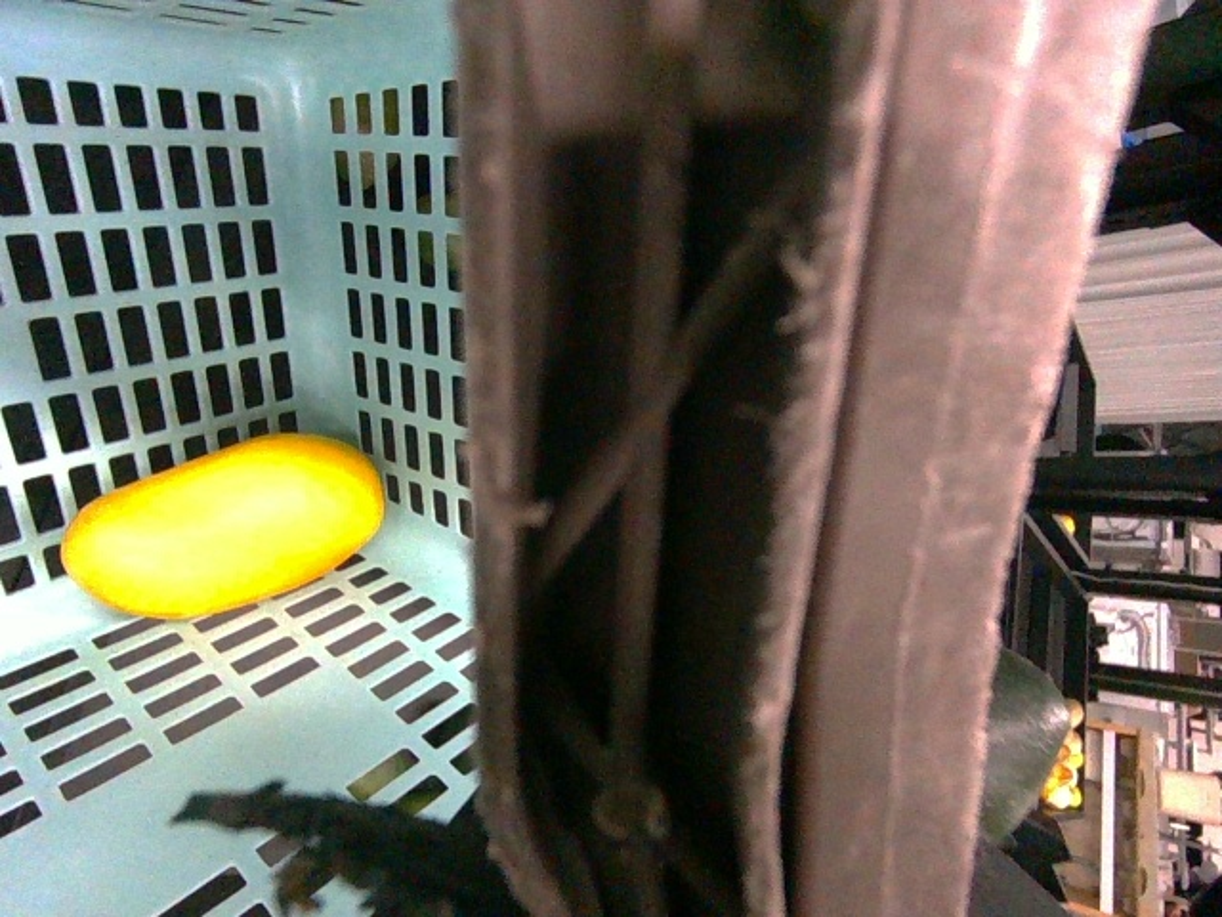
Q1. What is the distance between the camera and the mango at column 235, row 526? A rough figure will do.
A1. 11 in

Q2. Before I do anything, I need to know how wide the mango at column 235, row 526 is. A rough figure will do.
A2. 2 in

Q3. The mango at column 235, row 526 is how far from the basket at column 231, row 170? A rough figure will do.
A3. 5 in

